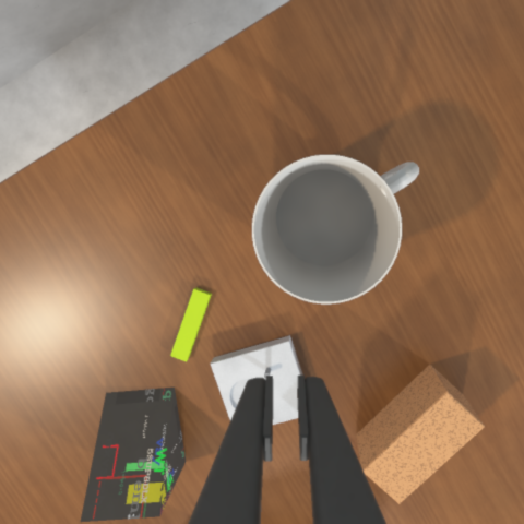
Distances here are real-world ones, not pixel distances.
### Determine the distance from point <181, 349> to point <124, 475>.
4.1 inches

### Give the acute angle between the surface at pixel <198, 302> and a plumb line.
90°

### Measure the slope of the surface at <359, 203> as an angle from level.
0°

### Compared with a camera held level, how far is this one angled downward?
79°

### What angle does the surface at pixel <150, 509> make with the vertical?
45°

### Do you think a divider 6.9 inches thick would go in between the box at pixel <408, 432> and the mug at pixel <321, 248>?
nope

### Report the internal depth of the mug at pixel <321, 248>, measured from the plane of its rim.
4.1 inches

